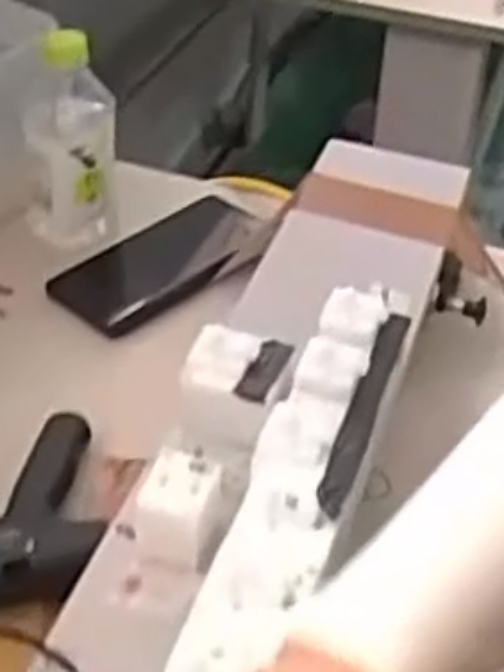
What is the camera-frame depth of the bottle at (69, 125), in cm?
82.1
